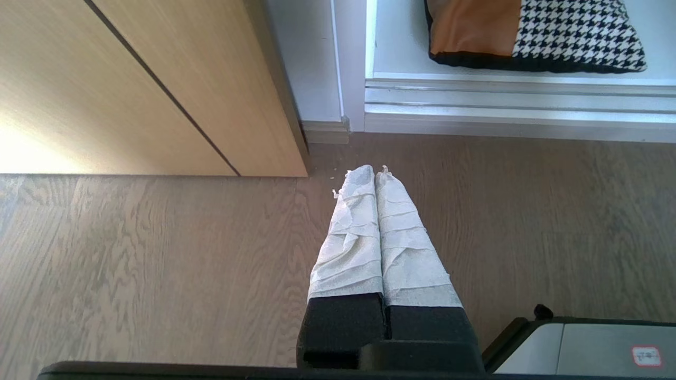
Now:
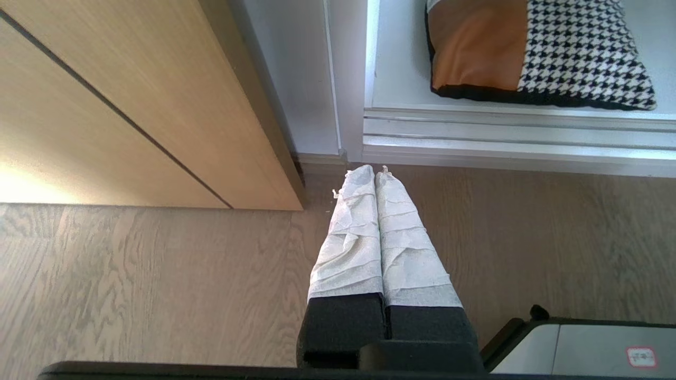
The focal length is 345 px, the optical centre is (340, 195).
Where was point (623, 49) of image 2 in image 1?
[614, 13]
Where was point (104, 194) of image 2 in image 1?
[118, 161]
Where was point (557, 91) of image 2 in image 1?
[551, 55]
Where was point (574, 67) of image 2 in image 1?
[567, 32]
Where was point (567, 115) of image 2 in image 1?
[562, 83]
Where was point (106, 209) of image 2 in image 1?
[119, 178]
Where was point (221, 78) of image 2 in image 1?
[234, 15]
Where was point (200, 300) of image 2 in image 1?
[210, 262]
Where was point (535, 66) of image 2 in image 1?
[529, 31]
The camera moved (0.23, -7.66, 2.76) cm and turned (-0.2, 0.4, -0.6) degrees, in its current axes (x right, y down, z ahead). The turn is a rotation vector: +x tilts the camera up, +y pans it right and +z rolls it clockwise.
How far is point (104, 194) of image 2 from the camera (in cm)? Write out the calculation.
Same point in image 1: (118, 161)
Lens distortion: small
Without the rotation = (118, 161) rotated by (0.2, -0.4, 0.6) degrees = (115, 157)
Disparity in y = 157 − 194 = -37 px
Pixels from centre = 157 − 195 = -38 px
Depth = (focal length × move down − pixels from centre × move ahead) / disparity = (345 × (-7.66) − (-38) × 2.76) / (-37) = (-2642.7 − (-104.88)) / (-37) = -2537.82 / (-37) = 68.6 cm
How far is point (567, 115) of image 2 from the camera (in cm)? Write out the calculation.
Same point in image 1: (562, 83)
Lens distortion: small
Without the rotation = (562, 83) rotated by (0.2, -0.4, 0.6) degrees = (560, 84)
Disparity in y = 84 − 115 = -31 px
Pixels from centre = 84 − 195 = -111 px
Depth = (focal length × move down − pixels from centre × move ahead) / disparity = (345 × (-7.66) − (-111) × 2.76) / (-31) = (-2642.7 − (-306.36)) / (-31) = -2336.34 / (-31) = 75.4 cm
